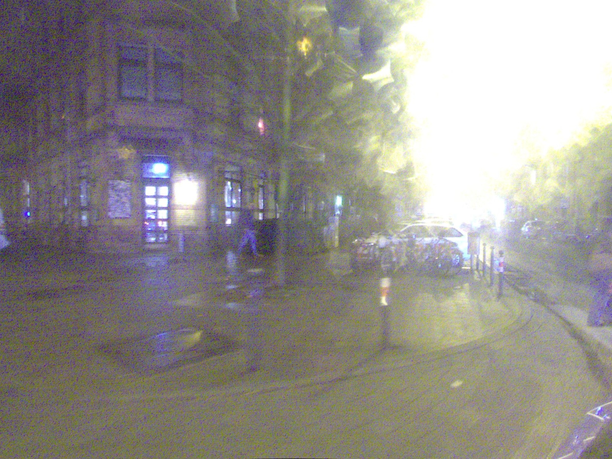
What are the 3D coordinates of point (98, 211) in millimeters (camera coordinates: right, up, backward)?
(-7912, 653, -14228)

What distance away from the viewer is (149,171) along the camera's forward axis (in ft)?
48.0

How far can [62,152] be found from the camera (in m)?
17.3

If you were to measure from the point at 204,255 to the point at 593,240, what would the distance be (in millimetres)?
10663

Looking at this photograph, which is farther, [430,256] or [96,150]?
[96,150]

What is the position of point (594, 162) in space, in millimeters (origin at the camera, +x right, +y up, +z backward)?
(22097, 4950, -29734)

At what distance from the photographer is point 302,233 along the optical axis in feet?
47.0

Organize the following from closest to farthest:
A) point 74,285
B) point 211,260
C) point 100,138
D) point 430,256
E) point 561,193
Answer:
point 74,285 < point 430,256 < point 211,260 < point 100,138 < point 561,193

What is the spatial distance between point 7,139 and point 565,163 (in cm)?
4638

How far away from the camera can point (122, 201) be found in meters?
14.1

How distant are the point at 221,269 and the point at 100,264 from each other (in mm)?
3886

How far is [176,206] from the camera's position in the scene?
14626 mm

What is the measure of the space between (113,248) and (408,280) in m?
10.8

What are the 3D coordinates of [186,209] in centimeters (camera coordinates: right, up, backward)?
(-470, 74, -1474)

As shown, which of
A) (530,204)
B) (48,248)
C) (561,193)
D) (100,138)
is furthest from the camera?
(530,204)

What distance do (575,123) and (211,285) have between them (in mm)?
37285

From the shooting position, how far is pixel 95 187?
1441 cm

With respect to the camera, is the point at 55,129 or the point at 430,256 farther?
the point at 55,129

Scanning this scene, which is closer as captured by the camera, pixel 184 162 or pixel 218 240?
pixel 184 162

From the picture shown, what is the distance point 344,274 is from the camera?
9.52 meters

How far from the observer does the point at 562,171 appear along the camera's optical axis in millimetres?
34498

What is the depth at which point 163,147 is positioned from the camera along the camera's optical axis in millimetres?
14441

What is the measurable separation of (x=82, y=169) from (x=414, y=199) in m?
63.9
